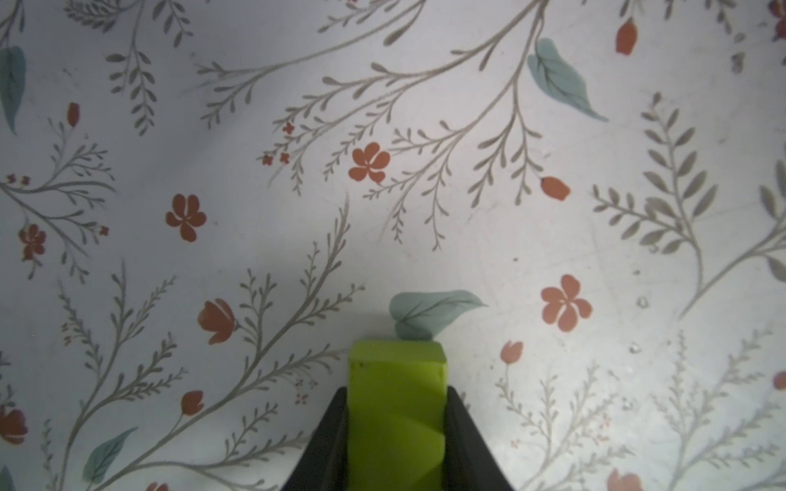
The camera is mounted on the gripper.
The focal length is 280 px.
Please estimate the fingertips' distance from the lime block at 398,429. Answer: 1.4 centimetres
